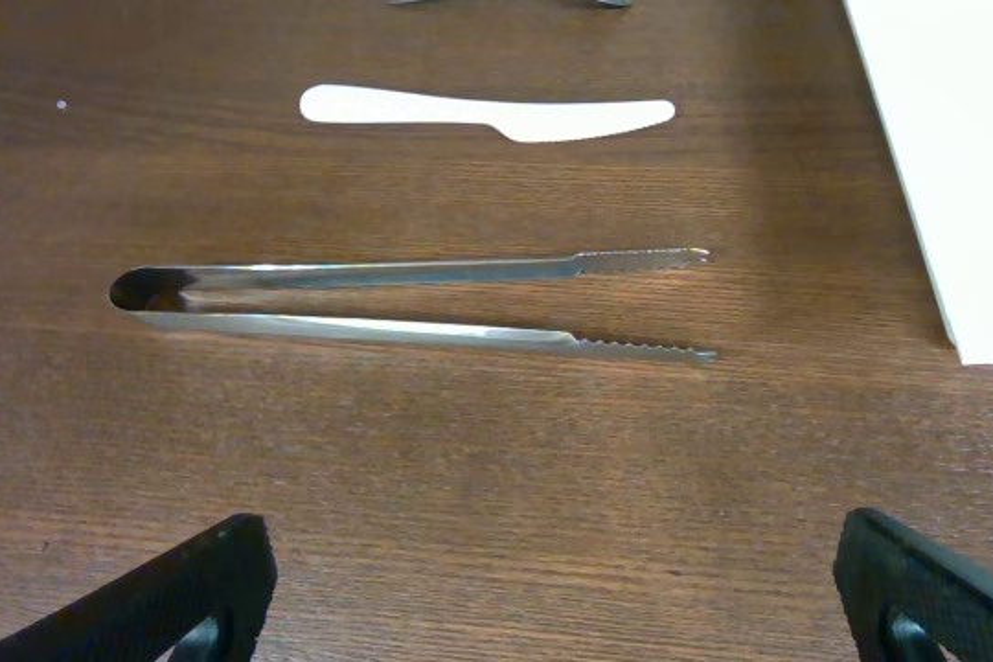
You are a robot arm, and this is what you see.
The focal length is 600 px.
Q: Along the gripper's pointing direction, would the pale plastic knife at x=339, y=103 lie beyond a 0.1 metres advance?
A: Yes.
Q: So is the pale plastic knife at x=339, y=103 left of the fingers, or right of them?
A: Left.
Q: Compute the up-down displacement of the pale plastic knife at x=339, y=103 from the gripper's pointing axis in the gripper's frame. I need it in meters.
A: Up by 0.05 metres.
